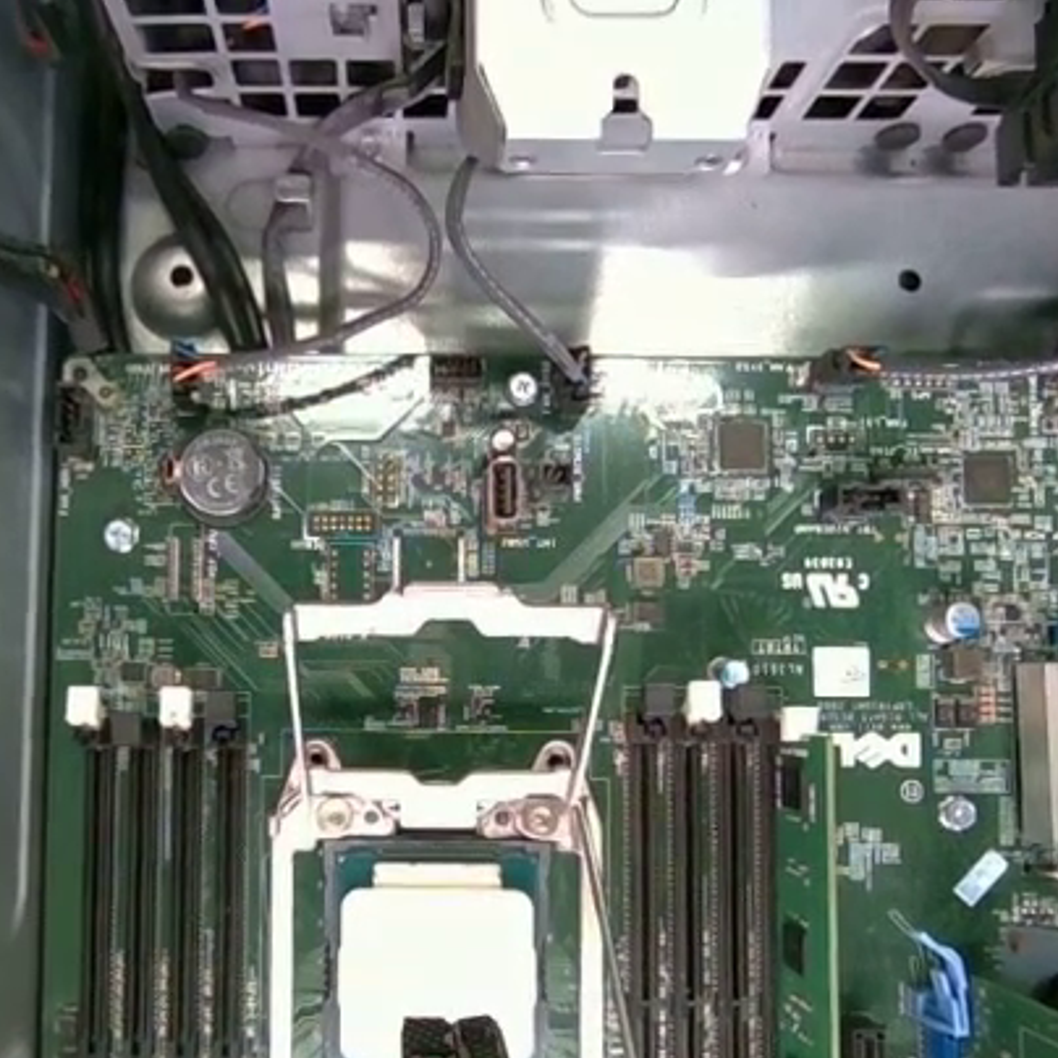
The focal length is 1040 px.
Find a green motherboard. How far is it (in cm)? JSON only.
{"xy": [739, 601], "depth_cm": 24.2}
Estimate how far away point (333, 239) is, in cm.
26.4
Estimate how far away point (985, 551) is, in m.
0.242
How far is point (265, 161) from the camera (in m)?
0.267
